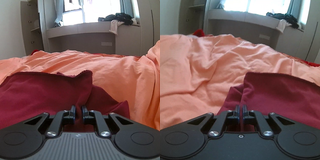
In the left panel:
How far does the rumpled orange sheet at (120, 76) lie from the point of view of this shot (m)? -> 0.217 m.
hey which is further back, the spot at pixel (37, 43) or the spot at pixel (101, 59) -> The spot at pixel (37, 43).
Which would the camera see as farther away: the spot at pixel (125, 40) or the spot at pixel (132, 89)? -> The spot at pixel (125, 40).
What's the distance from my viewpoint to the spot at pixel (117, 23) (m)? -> 1.200 m.
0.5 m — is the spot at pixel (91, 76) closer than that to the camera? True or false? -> True.
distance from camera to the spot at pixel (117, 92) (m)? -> 0.190 m.
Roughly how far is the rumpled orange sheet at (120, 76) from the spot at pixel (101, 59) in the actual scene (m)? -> 0.281 m.
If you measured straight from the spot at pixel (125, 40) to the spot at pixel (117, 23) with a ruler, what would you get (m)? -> 0.317 m.
